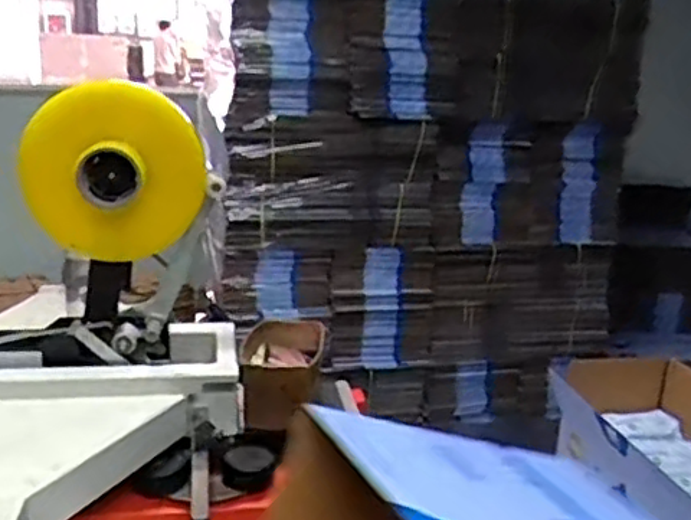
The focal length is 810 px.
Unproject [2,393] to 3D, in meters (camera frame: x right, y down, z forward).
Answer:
(-0.541, 0.211, 1.281)

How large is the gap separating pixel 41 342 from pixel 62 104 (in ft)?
1.251

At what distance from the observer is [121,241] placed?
1.370 metres

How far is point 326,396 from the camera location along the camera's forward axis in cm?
159.8

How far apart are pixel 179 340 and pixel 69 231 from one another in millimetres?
274

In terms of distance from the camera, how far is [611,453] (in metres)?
1.303

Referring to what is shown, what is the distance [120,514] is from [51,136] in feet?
1.938

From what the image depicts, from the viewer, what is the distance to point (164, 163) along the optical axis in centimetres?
131.4

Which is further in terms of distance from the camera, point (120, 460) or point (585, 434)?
point (585, 434)

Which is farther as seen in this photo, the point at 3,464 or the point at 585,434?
the point at 585,434

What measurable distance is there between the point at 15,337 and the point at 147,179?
335 millimetres

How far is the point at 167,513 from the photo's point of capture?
1.231m

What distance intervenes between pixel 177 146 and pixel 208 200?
12.0 centimetres

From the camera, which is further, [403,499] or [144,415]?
[144,415]

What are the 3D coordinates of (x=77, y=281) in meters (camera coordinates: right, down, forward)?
(-0.500, 0.040, 1.517)

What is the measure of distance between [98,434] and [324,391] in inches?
20.25

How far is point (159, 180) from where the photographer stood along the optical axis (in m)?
1.334

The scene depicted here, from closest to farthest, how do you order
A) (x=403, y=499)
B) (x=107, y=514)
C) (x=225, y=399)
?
1. (x=403, y=499)
2. (x=107, y=514)
3. (x=225, y=399)

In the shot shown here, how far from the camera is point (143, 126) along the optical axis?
127.7 cm

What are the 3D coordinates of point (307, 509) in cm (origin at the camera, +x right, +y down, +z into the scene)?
(-3.5, 22.6, 73.6)

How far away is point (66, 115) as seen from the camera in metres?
1.259

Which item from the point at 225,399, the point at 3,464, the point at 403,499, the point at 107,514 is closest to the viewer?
the point at 403,499

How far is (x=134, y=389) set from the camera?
130.9cm
